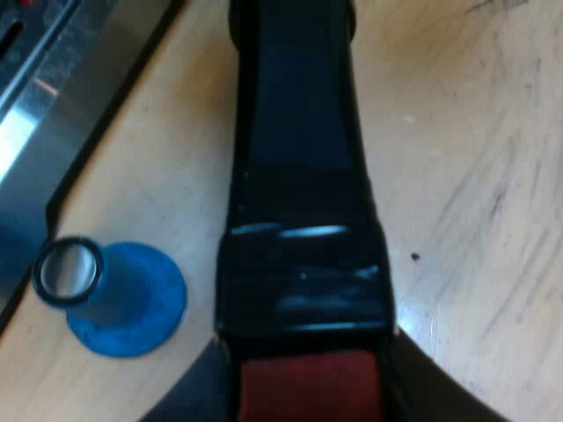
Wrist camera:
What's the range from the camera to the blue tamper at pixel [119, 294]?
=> approximately 19.1 centimetres
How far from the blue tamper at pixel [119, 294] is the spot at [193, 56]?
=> approximately 14.2 centimetres
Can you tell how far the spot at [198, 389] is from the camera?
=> approximately 7.3 centimetres
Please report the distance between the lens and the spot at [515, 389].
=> approximately 22.7 centimetres
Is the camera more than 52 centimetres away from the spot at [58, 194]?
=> no
